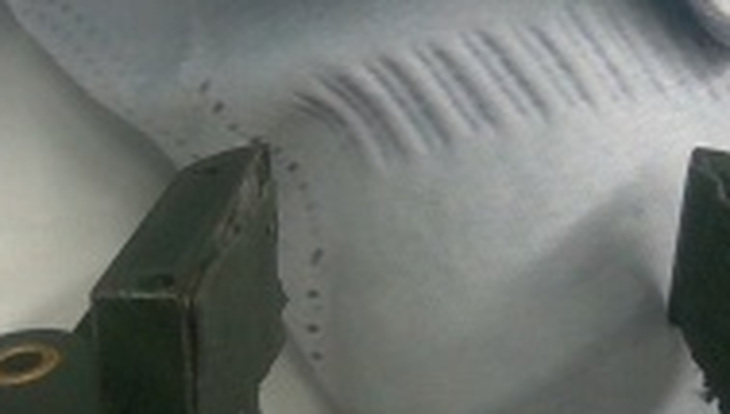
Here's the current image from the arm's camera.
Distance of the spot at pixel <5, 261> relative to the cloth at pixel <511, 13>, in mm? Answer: about 97 mm
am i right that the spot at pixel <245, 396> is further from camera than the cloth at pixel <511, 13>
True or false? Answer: false
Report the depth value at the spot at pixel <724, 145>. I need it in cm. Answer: about 12.0 cm
